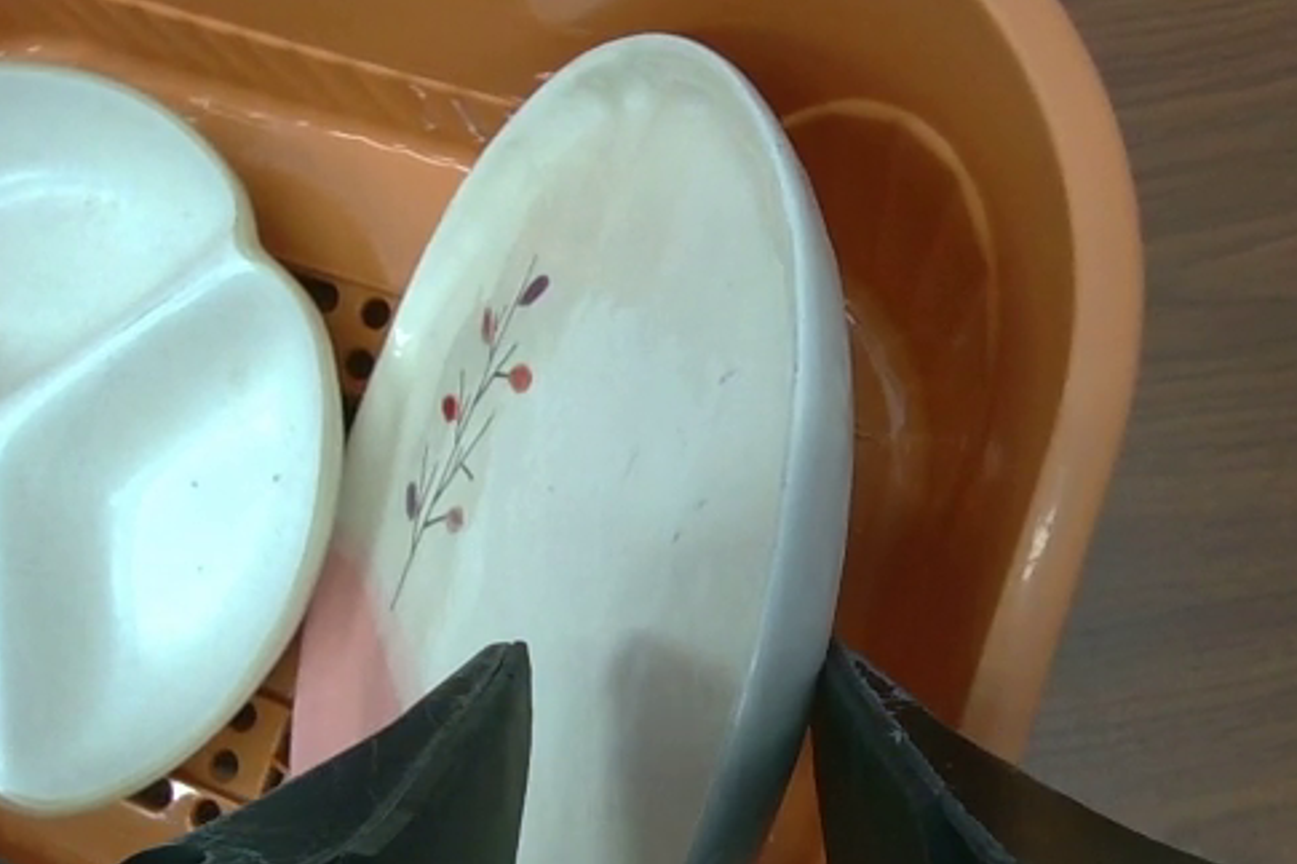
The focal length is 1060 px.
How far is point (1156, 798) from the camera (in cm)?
28.5
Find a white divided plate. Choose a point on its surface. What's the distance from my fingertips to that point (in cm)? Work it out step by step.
Where the fingertips would meet: pixel (666, 665), depth ≈ 14.9 cm
White divided plate: pixel (41, 415), depth ≈ 28.3 cm
Ahead = object depth − fingertip depth = 28.3 − 14.9 = 13.4 cm
Right of the fingertips ≈ -17.1 cm
Down from the fingertips ≈ -5.1 cm
Straight-line distance = √(ahead² + right² + down²) = √(13.4² + (-17.1)² + (-5.1)²) = 22.3 cm
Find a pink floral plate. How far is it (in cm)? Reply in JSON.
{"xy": [603, 469], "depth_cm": 18.9}
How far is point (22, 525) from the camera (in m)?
0.283
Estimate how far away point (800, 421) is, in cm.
12.9
